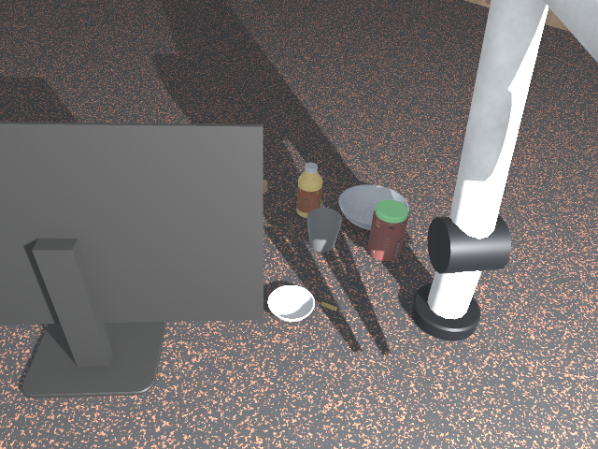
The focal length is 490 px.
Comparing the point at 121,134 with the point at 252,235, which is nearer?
the point at 121,134

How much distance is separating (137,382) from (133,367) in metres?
0.034

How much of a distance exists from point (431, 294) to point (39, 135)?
0.720 metres

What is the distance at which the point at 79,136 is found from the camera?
0.615 m

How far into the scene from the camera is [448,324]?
93.6 cm

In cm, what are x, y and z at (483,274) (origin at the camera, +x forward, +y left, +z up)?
(110.1, -41.5, -11.2)

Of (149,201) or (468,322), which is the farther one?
(468,322)

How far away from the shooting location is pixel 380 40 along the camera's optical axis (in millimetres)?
2376

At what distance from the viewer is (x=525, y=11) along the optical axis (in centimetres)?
65.9

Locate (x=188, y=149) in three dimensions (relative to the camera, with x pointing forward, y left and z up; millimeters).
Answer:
(636, 144, 98)

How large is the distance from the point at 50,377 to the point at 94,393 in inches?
3.45

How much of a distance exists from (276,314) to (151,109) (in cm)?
103.4

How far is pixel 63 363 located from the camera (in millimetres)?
860

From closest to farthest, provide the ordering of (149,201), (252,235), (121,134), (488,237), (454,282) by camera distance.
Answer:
(121,134)
(149,201)
(252,235)
(488,237)
(454,282)

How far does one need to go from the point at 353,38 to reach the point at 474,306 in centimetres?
176.5

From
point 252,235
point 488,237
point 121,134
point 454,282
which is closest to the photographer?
point 121,134

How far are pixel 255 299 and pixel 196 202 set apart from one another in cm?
21.5

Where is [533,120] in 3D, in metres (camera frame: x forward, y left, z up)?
(1.745, -0.837, 0.371)

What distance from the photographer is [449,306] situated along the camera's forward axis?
926 mm

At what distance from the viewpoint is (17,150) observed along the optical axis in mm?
622

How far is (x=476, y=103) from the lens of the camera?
0.746 metres

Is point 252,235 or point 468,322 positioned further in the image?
point 468,322

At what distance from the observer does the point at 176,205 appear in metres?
0.689
